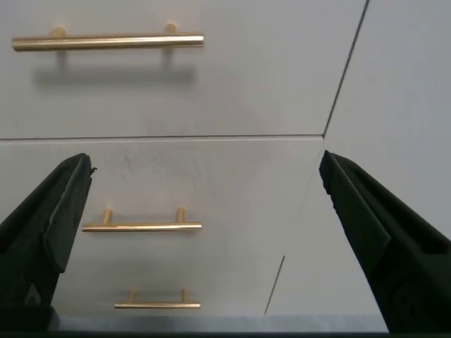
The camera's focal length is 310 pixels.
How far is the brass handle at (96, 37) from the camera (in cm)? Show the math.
Real span ~ 15.0 cm
Edges: (12, 41), (203, 34)
Span in the image = sqrt((203 - 12)**2 + (41 - 34)**2) = 191 px
Distance from the camera = focal length * real span / span in the image = 310 * 15.0 / 191 = 24.3 cm
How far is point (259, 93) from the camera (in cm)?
31.6
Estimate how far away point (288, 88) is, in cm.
31.4
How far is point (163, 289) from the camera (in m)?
0.612
